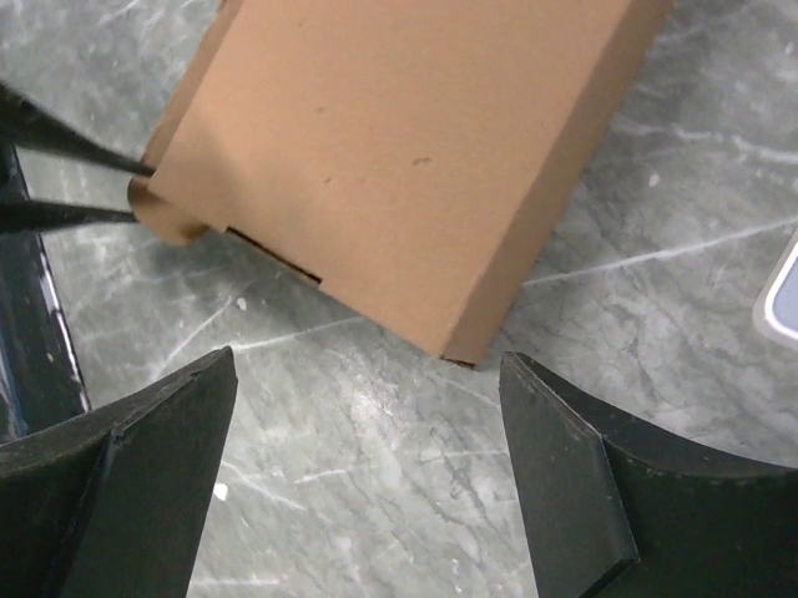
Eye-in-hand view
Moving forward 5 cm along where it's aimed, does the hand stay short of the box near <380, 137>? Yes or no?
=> Yes.
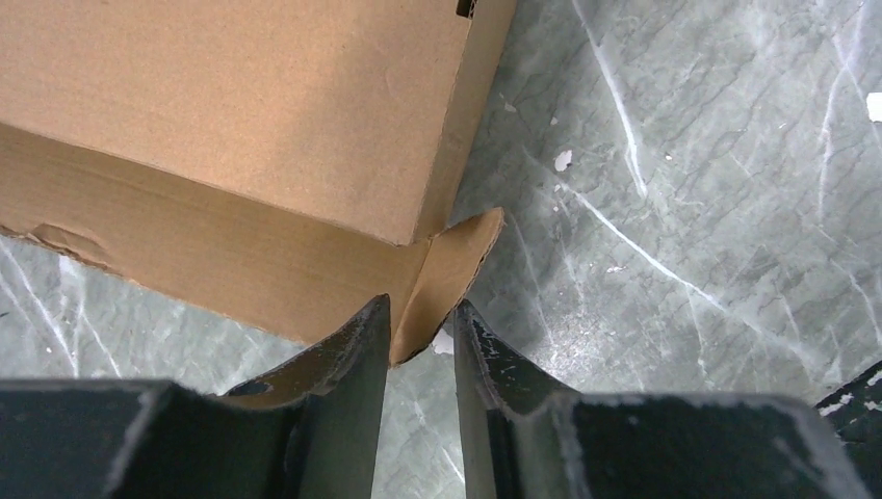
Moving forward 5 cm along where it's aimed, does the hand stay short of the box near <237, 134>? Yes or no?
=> No.
